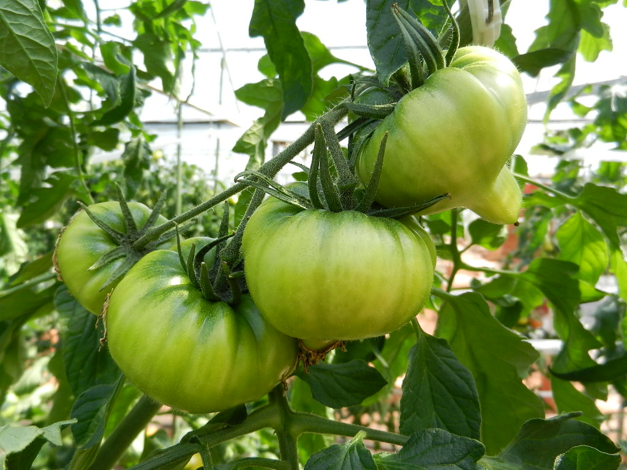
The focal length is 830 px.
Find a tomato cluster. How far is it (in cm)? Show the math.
Position in the image: (305, 245)
Endpoints: (112, 355), (523, 118)
Apparent span = sqrt((523 - 112)**2 + (355 - 118)**2) = 474 px
Real span ~ 20.0 cm
Depth = focal length * real span / apparent span = 830 * 20.0 / 474 = 35.0 cm
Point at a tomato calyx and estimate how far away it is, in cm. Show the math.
Position in the image: (335, 182)
Endpoints: (235, 177), (446, 197)
Apparent span = sqrt((446 - 235)**2 + (197 - 177)**2) = 212 px
Real span ~ 9.0 cm
Depth = focal length * real span / apparent span = 830 * 9.0 / 212 = 35.2 cm
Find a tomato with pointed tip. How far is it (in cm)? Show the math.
Position in the image: (454, 139)
Endpoints: (401, 206), (512, 63)
Apparent span = sqrt((512 - 401)**2 + (206 - 63)**2) = 181 px
Real span ~ 7.4 cm
Depth = focal length * real span / apparent span = 830 * 7.4 / 181 = 33.9 cm
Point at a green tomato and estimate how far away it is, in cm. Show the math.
Position in the image: (334, 272)
Endpoints: (244, 255), (430, 289)
Apparent span = sqrt((430 - 244)**2 + (289 - 255)**2) = 189 px
Real span ~ 7.6 cm
Depth = focal length * real span / apparent span = 830 * 7.6 / 189 = 33.4 cm
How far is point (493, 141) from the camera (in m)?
0.339
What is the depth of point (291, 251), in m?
0.330
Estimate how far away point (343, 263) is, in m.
0.324
